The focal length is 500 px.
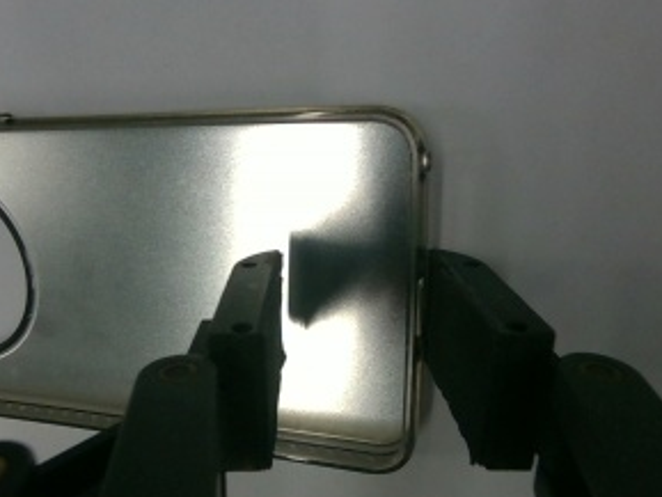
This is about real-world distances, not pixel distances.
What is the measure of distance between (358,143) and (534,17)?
39mm

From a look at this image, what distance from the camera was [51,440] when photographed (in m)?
0.15

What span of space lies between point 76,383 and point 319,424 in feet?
0.24

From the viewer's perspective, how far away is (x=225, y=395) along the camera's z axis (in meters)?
0.07

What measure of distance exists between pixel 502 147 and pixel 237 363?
2.56 inches

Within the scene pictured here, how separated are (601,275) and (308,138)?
0.07 meters

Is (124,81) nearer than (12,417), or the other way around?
(124,81)

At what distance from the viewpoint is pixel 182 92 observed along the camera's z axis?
0.11 m

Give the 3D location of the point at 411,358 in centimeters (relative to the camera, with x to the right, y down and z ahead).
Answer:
(1.8, 2.5, 11.3)

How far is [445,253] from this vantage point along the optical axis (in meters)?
0.10

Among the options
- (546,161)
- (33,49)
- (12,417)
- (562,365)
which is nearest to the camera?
(562,365)

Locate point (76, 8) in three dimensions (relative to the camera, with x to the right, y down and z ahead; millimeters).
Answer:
(-58, -55, 112)

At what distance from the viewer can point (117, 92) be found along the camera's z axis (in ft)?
0.38

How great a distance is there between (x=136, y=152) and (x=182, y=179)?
0.01 meters

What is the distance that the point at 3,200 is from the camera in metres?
0.13

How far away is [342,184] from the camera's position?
107mm

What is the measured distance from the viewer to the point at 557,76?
93mm

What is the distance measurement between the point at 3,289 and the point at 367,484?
11.4 centimetres

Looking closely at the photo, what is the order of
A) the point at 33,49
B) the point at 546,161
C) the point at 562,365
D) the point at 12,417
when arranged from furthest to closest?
the point at 12,417 → the point at 33,49 → the point at 546,161 → the point at 562,365

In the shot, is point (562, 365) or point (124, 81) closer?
point (562, 365)

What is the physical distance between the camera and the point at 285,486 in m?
0.13

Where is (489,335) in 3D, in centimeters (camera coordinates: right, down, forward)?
(2.1, 1.2, 6.6)

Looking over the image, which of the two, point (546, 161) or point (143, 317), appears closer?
point (546, 161)
